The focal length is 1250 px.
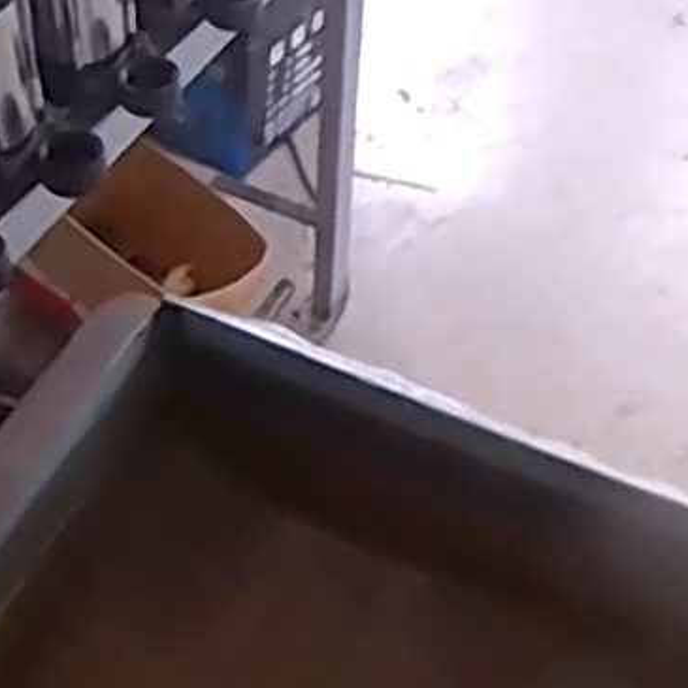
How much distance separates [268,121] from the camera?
7.020ft

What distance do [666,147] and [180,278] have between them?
919 millimetres

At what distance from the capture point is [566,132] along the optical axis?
2349mm

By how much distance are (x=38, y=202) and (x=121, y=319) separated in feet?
0.523

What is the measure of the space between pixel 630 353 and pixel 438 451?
106.6 centimetres

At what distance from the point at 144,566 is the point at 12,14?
0.439 meters

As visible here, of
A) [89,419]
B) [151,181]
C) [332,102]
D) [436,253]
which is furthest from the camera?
[436,253]

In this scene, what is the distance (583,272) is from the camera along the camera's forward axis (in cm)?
211.7

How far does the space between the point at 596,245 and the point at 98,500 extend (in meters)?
1.354

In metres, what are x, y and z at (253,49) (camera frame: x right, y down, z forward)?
(-0.145, -0.470, 1.967)

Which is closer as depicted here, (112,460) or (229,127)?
(112,460)

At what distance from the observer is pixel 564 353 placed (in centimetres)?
201.9

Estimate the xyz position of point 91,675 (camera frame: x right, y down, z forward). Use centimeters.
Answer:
(-18.9, 24.6, 96.0)

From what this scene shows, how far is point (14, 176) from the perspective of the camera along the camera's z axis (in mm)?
1025

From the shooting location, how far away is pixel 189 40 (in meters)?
1.204

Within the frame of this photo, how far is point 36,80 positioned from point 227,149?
108.4cm

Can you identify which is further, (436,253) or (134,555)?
(436,253)

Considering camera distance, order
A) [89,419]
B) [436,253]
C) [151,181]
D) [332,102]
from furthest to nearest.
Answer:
1. [436,253]
2. [151,181]
3. [332,102]
4. [89,419]

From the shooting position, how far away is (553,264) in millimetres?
2138

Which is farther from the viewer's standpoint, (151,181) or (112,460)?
(151,181)

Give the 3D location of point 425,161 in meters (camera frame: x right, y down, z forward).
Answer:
(0.148, -0.335, 2.272)

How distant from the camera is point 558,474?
1.000m

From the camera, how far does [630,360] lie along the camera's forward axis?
78.69 inches
